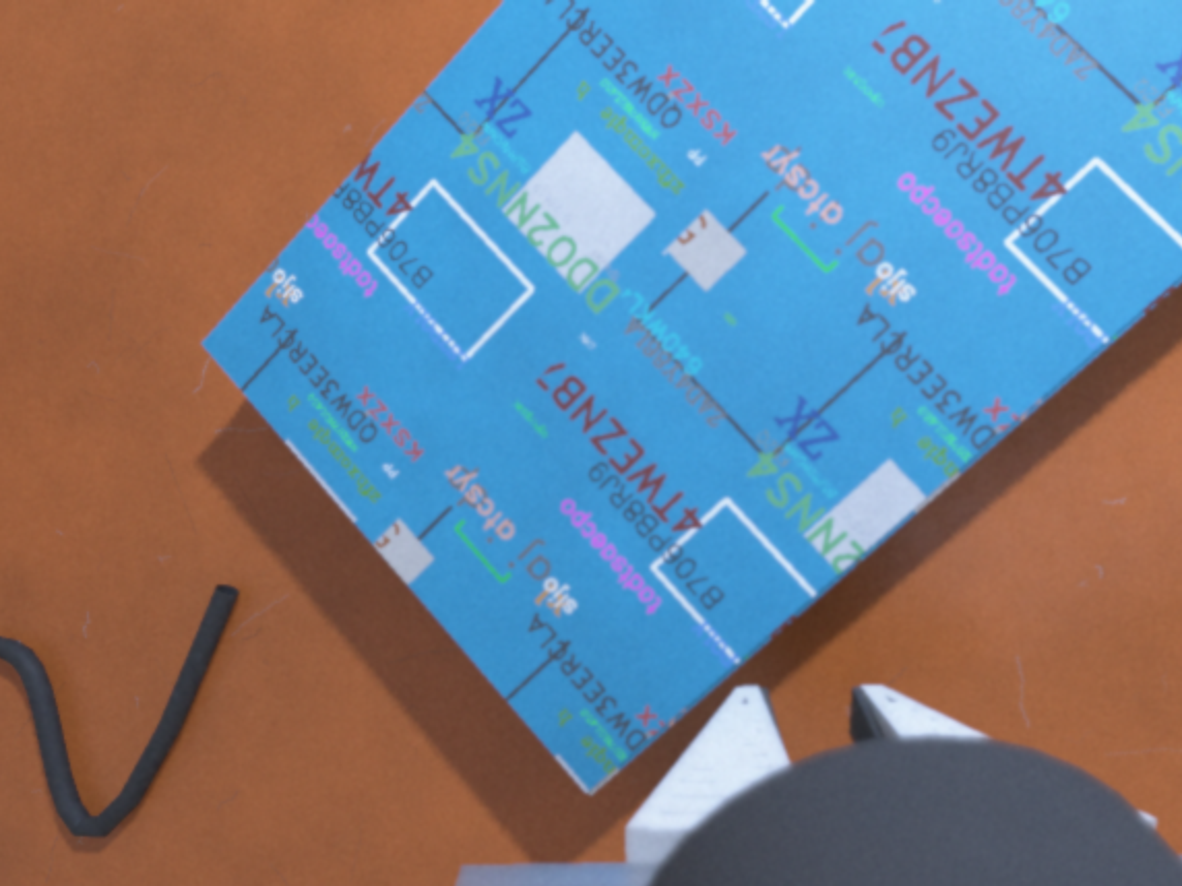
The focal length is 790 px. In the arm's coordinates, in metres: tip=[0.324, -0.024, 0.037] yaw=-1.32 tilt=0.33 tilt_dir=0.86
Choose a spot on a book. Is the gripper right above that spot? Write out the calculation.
Book: pixel (742, 300)
Going straight down, the gripper lands at: (806, 644)
Offset right in the picture ≈ -0.012 m
Offset up in the picture ≈ 0.074 m
Picture right, in the arm's axes = (cos(yaw), sin(yaw)) = (cos(-1.32), sin(-1.32)) = (0.248, -0.969)
Picture up, in the arm's axes = (-sin(yaw), cos(yaw)) = (0.969, 0.248)
Move = offset right × picture right + offset up × picture up = -0.012 × (0.248, -0.969) + 0.074 × (0.969, 0.248) = (0.069, 0.030) m
New position = tip + move = (0.324, -0.024) + (0.069, 0.030) = (0.393, 0.006) m
Length of the move = √(0.069² + 0.030²) = 0.075 m
Lined up (within 0.02 m)? 0.075 ≥ 0.02, so no
